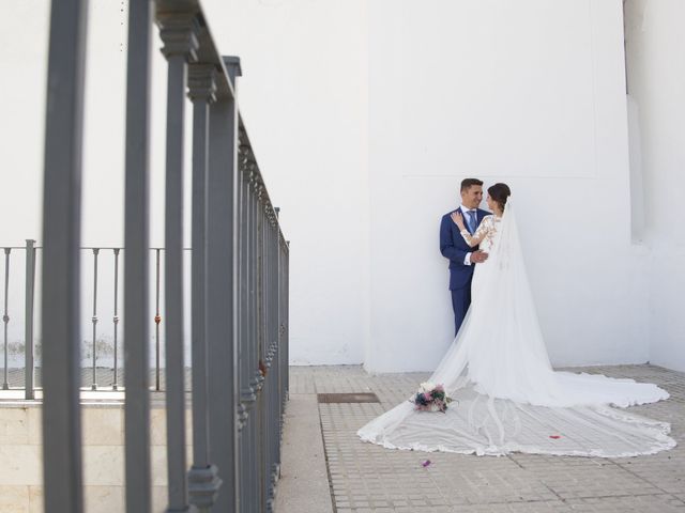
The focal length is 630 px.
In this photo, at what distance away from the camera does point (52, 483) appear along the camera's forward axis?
0.46 meters

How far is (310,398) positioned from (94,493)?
162cm

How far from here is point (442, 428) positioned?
3641 millimetres

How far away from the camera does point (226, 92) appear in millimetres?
1118

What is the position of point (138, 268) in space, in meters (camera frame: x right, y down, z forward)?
(-0.19, 0.01, 0.60)

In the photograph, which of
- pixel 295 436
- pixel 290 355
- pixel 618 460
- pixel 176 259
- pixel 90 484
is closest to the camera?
pixel 176 259

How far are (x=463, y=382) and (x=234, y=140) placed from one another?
13.1 feet

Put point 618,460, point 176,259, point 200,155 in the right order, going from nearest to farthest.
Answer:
point 176,259
point 200,155
point 618,460

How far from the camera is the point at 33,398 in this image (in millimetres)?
4043

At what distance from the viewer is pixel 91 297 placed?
6465 mm

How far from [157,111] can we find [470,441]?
4.76m

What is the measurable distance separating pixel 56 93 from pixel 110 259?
638cm

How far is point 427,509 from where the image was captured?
2.43 m

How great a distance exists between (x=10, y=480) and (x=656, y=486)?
392cm

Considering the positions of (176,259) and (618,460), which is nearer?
(176,259)

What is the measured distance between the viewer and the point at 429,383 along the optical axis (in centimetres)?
414

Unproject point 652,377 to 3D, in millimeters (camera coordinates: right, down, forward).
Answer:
(2674, 1048, 5457)

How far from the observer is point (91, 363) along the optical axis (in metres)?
6.40

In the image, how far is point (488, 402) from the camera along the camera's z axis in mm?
4242

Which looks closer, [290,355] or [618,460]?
[618,460]

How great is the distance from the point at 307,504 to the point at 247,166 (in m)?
1.51

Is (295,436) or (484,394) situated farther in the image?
(484,394)

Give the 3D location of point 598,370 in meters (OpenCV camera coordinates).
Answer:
(2.40, 1.07, 5.91)
